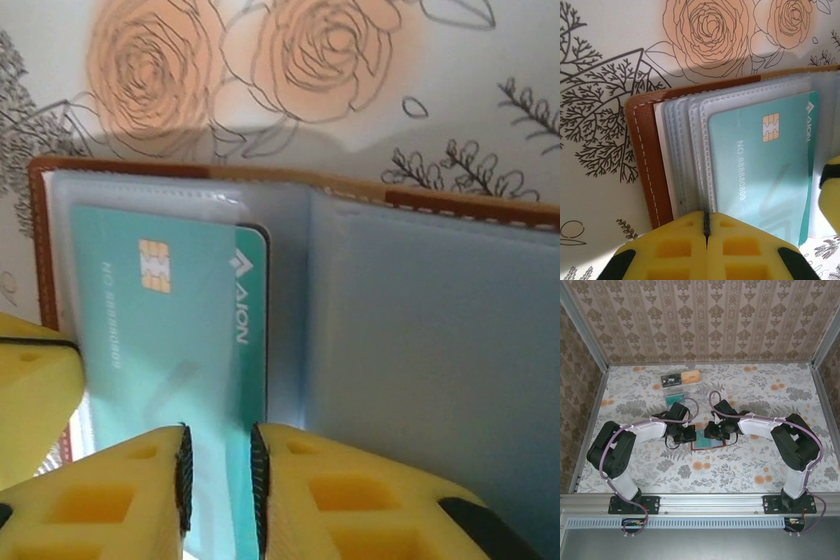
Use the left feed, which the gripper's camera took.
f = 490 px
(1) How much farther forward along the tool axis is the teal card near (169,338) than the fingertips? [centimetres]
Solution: 2.0 centimetres
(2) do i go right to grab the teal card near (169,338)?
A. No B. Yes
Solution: A
